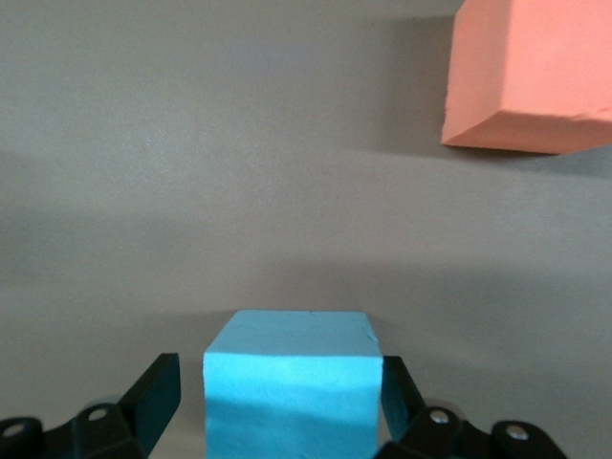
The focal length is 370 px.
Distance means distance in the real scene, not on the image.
Query: Measure the spot at (66, 317) to the spot at (298, 266), straight line.
Result: ~0.123 meters
Query: Is there an orange cube in this image?
Result: yes
Query: In this image, which is closer: the spot at (42, 363) or the block at (293, 383)?
Result: the block at (293, 383)
Query: Which of the two, the spot at (170, 189) or the spot at (496, 99), is further from the camera?
Result: the spot at (170, 189)
